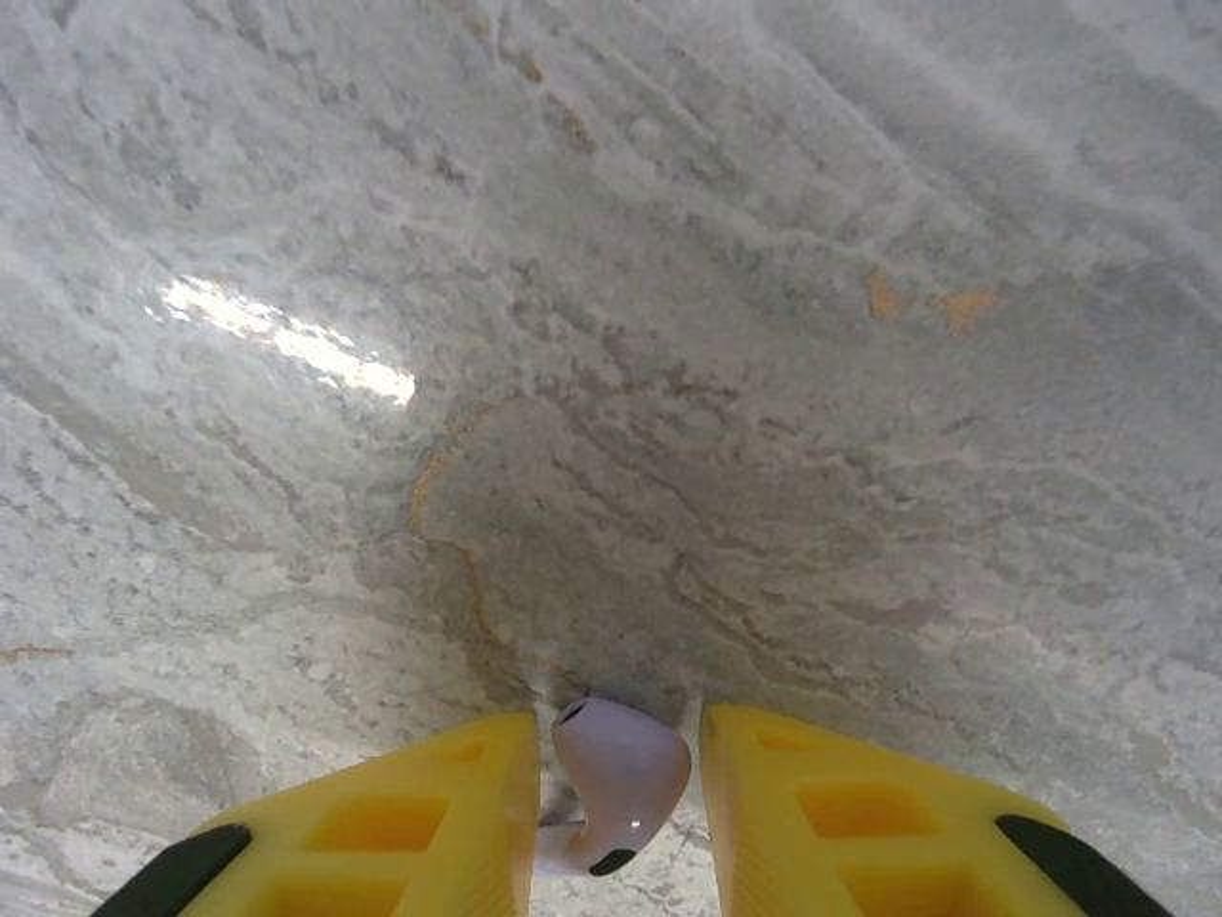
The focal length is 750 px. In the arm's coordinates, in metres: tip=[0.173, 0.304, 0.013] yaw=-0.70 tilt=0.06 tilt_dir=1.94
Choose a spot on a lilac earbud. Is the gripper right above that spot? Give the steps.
Lilac earbud: pixel (617, 772)
Spot straight below the gripper: (622, 741)
Gap right in the picture ≈ -0.001 m
Gap up in the picture ≈ 0.002 m
Picture right, in the arm's axes = (cos(yaw), sin(yaw)) = (cos(-0.70), sin(-0.70)) = (0.765, -0.644)
Picture up, in the arm's axes = (-sin(yaw), cos(yaw)) = (0.644, 0.765)
Move = gap right × picture right + gap up × picture up = -0.001 × (0.765, -0.644) + 0.002 × (0.644, 0.765) = (0.001, 0.002) m
Target = tip + move = (0.173, 0.304) + (0.001, 0.002) = (0.174, 0.306) m
Length of the move = √(0.001² + 0.002²) = 0.002 m
Lined up (within 0.02 m)? 0.002 < 0.02, so yes
